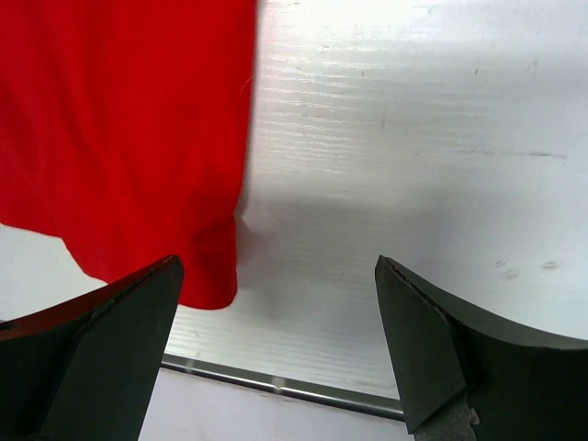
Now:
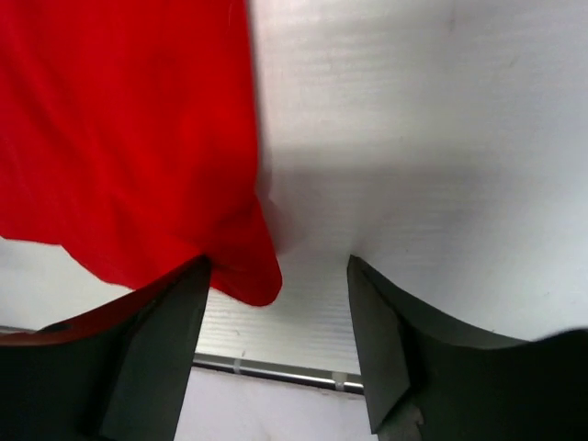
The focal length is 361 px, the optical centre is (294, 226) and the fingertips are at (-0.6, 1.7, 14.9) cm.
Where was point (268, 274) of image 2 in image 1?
[228, 281]
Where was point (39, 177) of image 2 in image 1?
[59, 177]
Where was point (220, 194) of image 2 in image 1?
[208, 211]
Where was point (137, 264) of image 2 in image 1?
[121, 261]
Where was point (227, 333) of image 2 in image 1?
[186, 334]
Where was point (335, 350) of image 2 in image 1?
[279, 355]
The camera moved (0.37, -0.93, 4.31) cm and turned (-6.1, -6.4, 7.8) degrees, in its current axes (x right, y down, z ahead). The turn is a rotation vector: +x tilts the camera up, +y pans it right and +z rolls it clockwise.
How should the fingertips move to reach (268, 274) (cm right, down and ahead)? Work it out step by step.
Match in image 1: (228, 281)
Lens distortion: small
Without the rotation = (228, 281) rotated by (6.1, 6.4, -7.8) degrees = (275, 247)
Parallax in y = 247 − 274 = -27 px
Pixels from centre = 247 − 226 = 21 px
Depth = (focal length × move down − pixels from centre × move ahead) / parallax = (361 × (-0.93) − 21 × 4.31) / (-27) = (-335.73 − 90.51) / (-27) = -426.24 / (-27) = 15.8 cm
Right of the camera = (x − centre x) × depth / focal length = (268 − 294) × 15.8 / 361 = -1.1 cm
Down from the camera = (y − centre y) × depth / focal length = (274 − 226) × 15.8 / 361 = 2.1 cm
From the fingertips = (right, down, depth) − fingertips = (-1.1, 2.1, 15.8) − (-0.6, 1.7, 14.9) = (-0.5, 0.4, 0.9) cm
Is that point where the fingertips would close? yes
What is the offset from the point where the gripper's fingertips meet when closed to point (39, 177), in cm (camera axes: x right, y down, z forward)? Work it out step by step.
Match in image 1: (59, 177)
Lens distortion: small
Without the rotation = (59, 177) rotated by (6.1, 6.4, -7.8) degrees = (103, 170)
Parallax in x = 103 − 39 = 64 px
Pixels from centre = 103 − 294 = -191 px
Depth = (focal length × move right − pixels from centre × move ahead) / parallax = (361 × 0.37 − (-191) × 4.31) / 64 = (133.57 − (-823.21)) / 64 = 956.78 / 64 = 14.9 cm
Right of the camera ≈ -10.7 cm
Down from the camera ≈ -2.0 cm
From the fingertips = (right, down, depth) − fingertips = (-10.7, -2.0, 14.9) − (-0.6, 1.7, 14.9) = (-10.1, -3.7, 0.0) cm
Is that point where the fingertips would close? no
